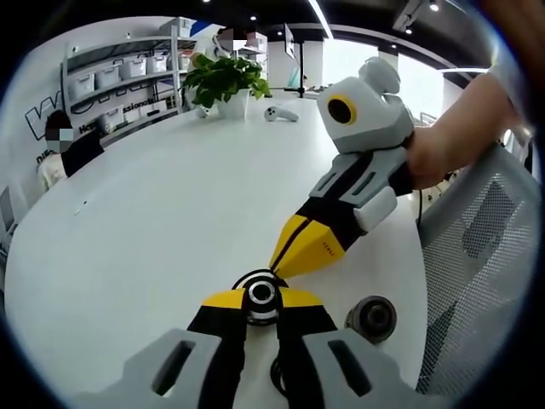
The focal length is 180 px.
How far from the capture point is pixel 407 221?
208 mm

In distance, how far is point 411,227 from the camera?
0.20m

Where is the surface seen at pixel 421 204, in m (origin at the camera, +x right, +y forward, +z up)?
(0.221, 0.194, 0.005)

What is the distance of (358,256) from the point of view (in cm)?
17.0

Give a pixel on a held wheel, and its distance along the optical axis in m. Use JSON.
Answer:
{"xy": [262, 296], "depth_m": 0.123}

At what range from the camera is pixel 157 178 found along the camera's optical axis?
30.0cm

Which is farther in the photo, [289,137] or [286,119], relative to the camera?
[286,119]

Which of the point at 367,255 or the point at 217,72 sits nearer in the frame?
the point at 367,255

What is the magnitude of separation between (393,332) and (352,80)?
0.693ft

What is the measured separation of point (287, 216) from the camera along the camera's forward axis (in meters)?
0.22

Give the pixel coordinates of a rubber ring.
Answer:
(242, 277)

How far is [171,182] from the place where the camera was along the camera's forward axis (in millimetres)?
284

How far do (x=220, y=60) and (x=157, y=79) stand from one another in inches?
87.20

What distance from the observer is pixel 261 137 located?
1.506ft

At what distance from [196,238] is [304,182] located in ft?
0.58

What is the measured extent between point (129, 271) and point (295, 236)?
0.18m

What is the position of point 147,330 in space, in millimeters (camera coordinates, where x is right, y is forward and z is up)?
(-107, 102, -107)

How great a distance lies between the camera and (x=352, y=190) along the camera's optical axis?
11.6 cm

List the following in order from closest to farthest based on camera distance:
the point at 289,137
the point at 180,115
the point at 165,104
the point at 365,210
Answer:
the point at 365,210, the point at 289,137, the point at 180,115, the point at 165,104
